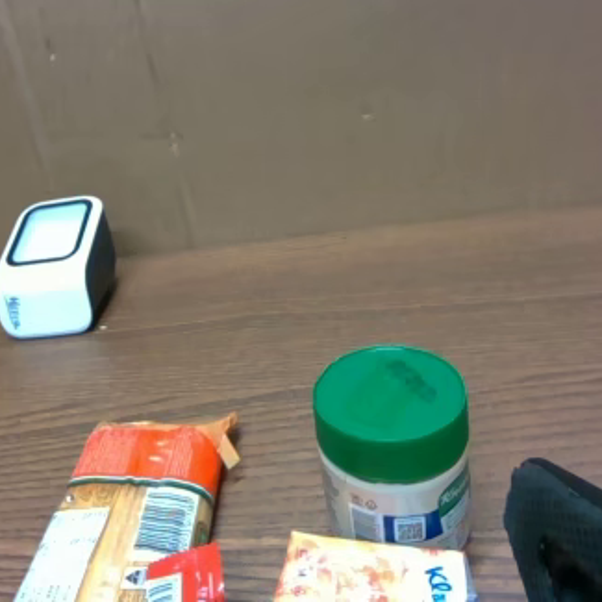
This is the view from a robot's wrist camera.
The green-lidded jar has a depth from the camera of 262 millimetres.
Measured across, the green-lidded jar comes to 61 millimetres.
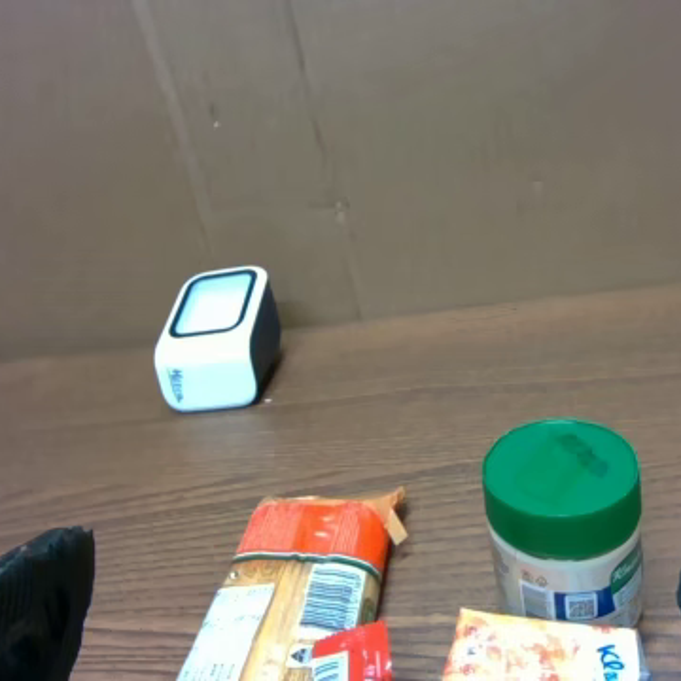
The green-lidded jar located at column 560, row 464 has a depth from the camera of 262 millimetres.
